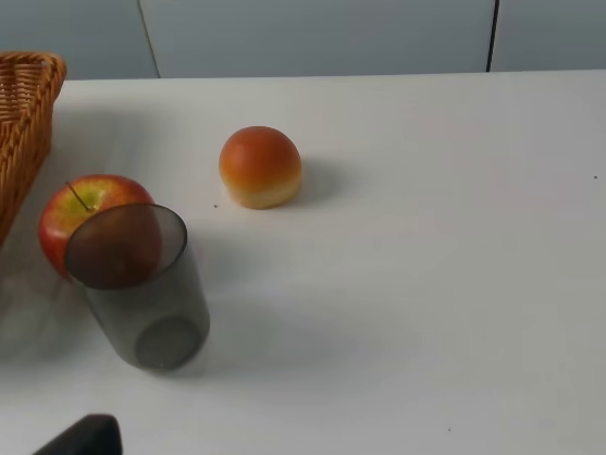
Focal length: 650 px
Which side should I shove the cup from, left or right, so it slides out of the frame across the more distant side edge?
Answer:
left
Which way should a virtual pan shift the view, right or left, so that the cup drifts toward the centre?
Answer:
left
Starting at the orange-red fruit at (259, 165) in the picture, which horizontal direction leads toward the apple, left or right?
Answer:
left
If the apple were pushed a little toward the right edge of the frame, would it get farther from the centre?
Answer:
no
